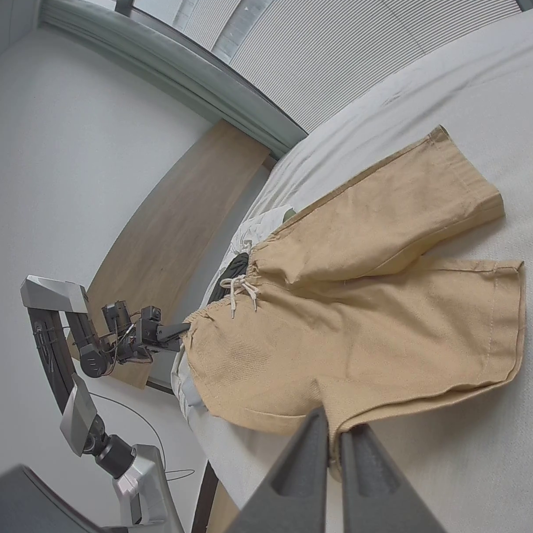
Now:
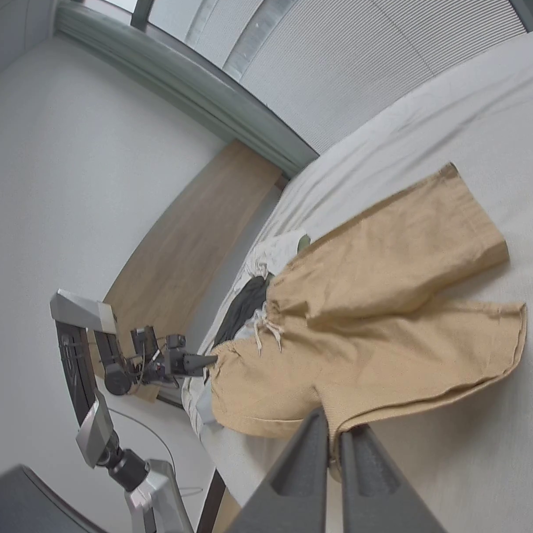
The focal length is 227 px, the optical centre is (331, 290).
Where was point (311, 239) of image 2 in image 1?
[296, 211]
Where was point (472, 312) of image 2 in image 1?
[464, 272]
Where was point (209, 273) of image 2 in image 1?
[195, 255]
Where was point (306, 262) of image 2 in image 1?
[289, 231]
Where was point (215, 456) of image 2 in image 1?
[205, 443]
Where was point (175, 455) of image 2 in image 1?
[165, 441]
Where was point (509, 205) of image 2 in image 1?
[502, 163]
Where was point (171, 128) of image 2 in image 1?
[157, 110]
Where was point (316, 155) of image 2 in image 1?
[305, 134]
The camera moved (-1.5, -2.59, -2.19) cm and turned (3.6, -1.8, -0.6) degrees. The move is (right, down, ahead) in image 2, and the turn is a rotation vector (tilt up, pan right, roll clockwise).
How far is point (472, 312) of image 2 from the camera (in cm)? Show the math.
Match in image 1: (464, 272)
Lens distortion: too large to triangulate
Depth ≈ 20.3 cm
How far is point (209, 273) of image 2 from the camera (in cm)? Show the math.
Match in image 1: (195, 255)
Lens distortion: too large to triangulate
Depth ≈ 103.2 cm
